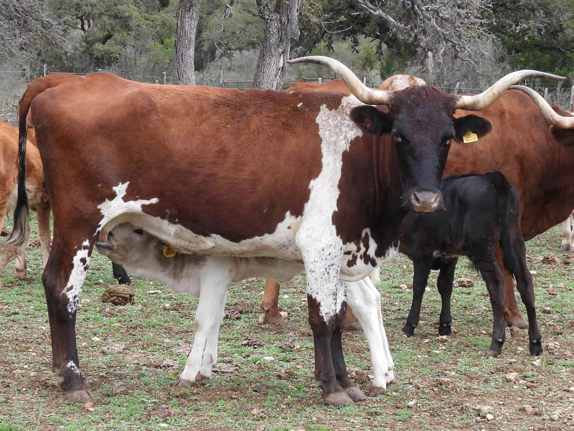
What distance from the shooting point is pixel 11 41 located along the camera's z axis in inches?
730

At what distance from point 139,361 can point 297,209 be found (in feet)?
6.95

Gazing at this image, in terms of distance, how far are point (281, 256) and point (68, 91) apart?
201 centimetres

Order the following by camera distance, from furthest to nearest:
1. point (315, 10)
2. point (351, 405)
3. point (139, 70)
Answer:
point (139, 70), point (315, 10), point (351, 405)

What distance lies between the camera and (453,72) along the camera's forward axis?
25.1 metres

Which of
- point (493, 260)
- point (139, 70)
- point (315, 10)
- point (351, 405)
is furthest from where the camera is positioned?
point (139, 70)

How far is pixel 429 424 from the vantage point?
5072 millimetres

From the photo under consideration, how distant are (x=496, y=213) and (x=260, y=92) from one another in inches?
103

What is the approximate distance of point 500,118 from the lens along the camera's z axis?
8.11 metres

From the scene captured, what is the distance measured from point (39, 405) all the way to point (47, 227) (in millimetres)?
5076

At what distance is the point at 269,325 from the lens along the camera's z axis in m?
7.70

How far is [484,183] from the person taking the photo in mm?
6995

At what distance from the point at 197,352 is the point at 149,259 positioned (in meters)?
0.84

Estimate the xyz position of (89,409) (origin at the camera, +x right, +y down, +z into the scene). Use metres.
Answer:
(-1.36, 1.34, 5.11)

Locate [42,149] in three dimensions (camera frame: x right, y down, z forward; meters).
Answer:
(-1.79, -0.48, 5.43)

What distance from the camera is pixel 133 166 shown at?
5.29 meters

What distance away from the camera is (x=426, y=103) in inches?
208

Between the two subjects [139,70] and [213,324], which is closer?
[213,324]

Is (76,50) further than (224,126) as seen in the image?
Yes

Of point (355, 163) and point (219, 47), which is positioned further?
point (219, 47)

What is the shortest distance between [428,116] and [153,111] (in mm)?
1980

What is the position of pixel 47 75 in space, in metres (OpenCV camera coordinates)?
(-1.87, -1.09, 5.77)

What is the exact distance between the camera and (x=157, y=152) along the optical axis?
530cm
